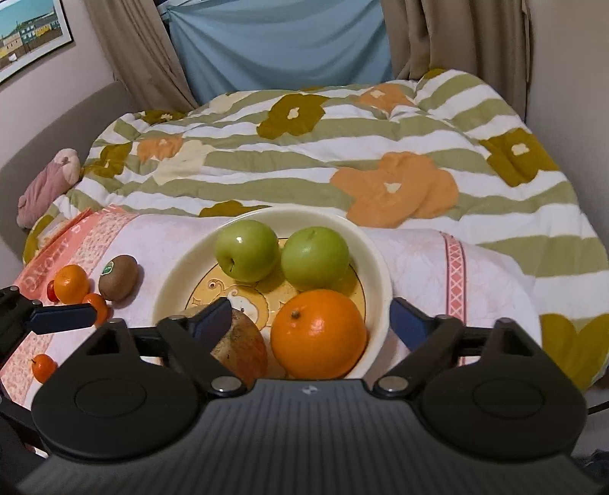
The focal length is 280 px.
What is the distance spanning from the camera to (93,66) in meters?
1.108

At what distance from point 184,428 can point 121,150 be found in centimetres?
130.4

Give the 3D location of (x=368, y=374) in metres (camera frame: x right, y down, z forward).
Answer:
(0.041, 0.096, 0.176)

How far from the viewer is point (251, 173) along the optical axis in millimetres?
751

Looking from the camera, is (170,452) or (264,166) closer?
(170,452)

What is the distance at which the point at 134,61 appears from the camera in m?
1.181

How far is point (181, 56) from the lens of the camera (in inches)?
51.59

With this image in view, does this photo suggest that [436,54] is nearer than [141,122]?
Yes

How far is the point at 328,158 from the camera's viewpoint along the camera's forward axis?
0.713m

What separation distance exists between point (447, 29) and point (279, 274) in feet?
3.519

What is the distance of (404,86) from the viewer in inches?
38.10

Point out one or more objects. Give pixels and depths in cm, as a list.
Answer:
- cream plate (377,267): 20.5 cm
- striped floral quilt (343,152): 69.9 cm
- orange (319,333): 15.1 cm
- kiwi (118,277): 26.3 cm

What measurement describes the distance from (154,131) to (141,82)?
499 millimetres

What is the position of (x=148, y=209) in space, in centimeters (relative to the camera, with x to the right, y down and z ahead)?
(-50.4, -7.8, 79.3)

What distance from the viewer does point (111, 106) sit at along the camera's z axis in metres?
1.223

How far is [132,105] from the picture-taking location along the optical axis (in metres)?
1.379

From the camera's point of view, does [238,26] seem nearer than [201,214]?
No

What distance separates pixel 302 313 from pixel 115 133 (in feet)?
4.770
